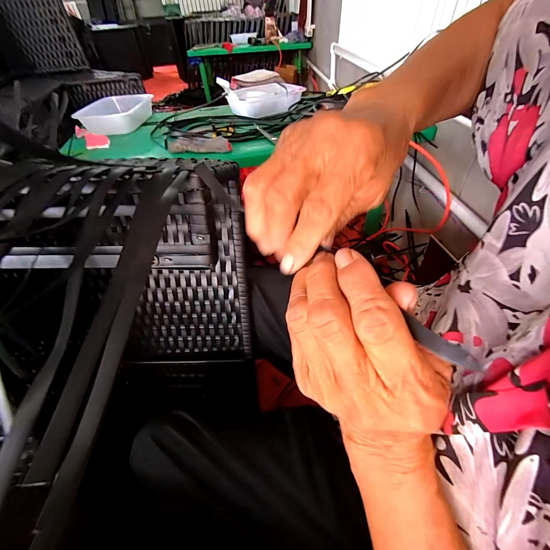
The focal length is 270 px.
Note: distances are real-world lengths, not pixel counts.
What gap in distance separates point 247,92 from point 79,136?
25.41 inches

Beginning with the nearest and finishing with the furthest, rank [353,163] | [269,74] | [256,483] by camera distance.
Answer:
[353,163] → [256,483] → [269,74]

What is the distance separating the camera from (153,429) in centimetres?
36.3

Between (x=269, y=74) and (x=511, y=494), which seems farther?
(x=269, y=74)

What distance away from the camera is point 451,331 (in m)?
0.20

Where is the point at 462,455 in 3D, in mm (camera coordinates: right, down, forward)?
(120, 115, 172)

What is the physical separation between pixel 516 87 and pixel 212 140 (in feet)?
2.47

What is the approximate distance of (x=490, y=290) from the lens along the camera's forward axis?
186 mm

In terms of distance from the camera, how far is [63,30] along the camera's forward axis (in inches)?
42.23

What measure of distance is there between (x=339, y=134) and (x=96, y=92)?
1390 mm

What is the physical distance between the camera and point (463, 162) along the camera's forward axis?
720 millimetres

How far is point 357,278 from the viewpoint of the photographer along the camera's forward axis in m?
0.12

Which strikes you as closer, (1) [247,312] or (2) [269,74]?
(1) [247,312]

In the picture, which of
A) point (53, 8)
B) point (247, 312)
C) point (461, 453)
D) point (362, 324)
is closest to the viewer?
point (362, 324)

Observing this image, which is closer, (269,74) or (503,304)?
(503,304)

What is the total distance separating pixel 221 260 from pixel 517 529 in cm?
40.0

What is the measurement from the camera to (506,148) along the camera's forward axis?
0.732ft

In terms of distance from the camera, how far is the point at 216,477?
1.004ft

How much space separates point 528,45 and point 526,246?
0.16 meters

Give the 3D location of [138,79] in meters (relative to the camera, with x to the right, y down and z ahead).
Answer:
(-0.550, -0.790, 1.061)

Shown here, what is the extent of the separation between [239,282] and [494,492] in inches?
13.73

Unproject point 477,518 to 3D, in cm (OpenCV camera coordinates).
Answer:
(12.1, 14.6, 16.3)

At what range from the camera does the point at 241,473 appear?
307mm
